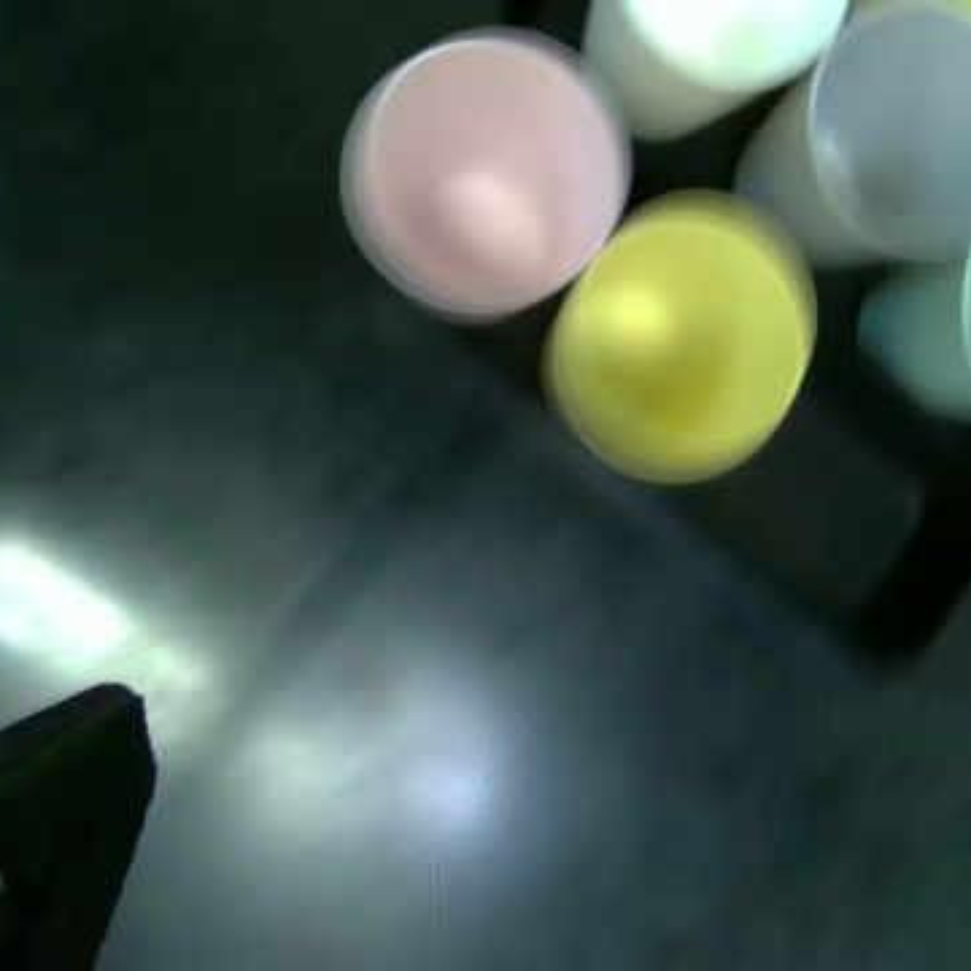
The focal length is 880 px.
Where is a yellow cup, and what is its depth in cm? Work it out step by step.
Location: (683, 327)
Endpoints: (588, 267), (782, 413)
Apparent span = √((782 - 588)² + (413 - 267)²) = 243 px
True span ≈ 7.2 cm
Depth = focal length · true span / apparent span = 880 · 7.2 / 243 = 26.1 cm
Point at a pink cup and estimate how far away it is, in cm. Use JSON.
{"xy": [486, 146], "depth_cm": 26.3}
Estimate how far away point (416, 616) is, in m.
0.330
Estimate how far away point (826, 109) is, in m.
0.286
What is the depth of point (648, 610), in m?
0.345
